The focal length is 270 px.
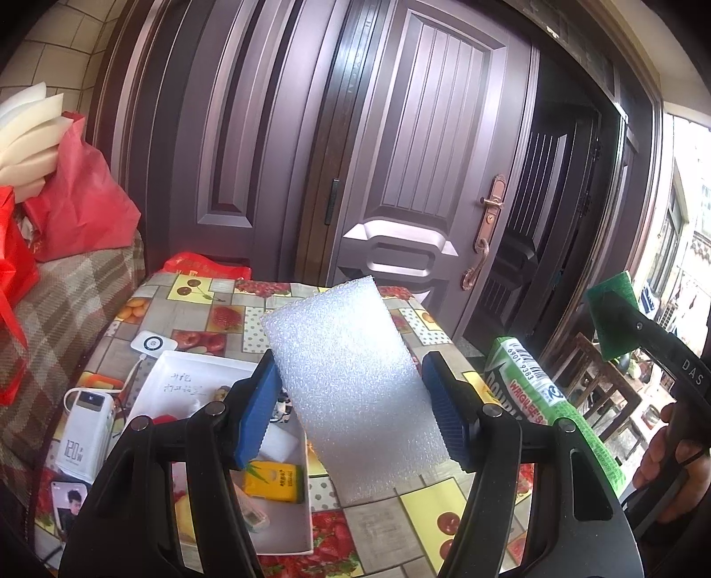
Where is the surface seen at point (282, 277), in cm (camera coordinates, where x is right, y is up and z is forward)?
(-25.5, 4.9, 99.1)

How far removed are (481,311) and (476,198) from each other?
1.254 m

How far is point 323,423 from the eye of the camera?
96mm

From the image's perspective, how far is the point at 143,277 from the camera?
0.662 m

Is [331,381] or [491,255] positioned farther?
[491,255]

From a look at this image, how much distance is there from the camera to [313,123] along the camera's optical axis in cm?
74.8

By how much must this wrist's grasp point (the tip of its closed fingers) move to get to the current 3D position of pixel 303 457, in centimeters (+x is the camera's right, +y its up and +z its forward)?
(-6.2, -18.3, 17.5)

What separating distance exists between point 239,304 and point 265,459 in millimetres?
411

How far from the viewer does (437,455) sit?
99 millimetres

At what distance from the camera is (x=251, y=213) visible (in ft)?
2.890

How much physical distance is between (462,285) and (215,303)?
1.039 meters

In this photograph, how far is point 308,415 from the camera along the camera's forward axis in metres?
0.097

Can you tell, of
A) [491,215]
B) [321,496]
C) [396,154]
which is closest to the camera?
[321,496]

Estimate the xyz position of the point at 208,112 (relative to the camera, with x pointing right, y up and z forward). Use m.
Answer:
(-0.479, 0.595, 0.678)

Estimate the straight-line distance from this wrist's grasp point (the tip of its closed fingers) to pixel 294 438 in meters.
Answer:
0.292

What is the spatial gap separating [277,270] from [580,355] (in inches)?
45.00

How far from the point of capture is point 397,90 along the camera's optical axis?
76.8cm

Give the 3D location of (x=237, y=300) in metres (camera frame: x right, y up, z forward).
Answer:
(-0.285, -0.026, 0.640)

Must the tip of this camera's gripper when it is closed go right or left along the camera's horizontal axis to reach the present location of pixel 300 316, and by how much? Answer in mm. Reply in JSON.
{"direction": "left", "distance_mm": 21}

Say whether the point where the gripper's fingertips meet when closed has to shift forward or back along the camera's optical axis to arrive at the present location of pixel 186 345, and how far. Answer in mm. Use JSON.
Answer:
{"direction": "forward", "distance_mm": 333}

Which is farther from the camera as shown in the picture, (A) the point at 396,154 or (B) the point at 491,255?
(B) the point at 491,255

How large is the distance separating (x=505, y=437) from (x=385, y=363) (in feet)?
0.184

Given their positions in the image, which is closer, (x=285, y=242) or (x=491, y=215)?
(x=285, y=242)

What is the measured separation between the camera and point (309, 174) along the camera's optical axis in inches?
29.19

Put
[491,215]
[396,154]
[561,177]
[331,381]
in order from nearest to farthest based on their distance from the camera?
[331,381]
[396,154]
[491,215]
[561,177]

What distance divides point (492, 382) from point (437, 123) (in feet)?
3.032

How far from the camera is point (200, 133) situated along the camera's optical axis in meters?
0.708
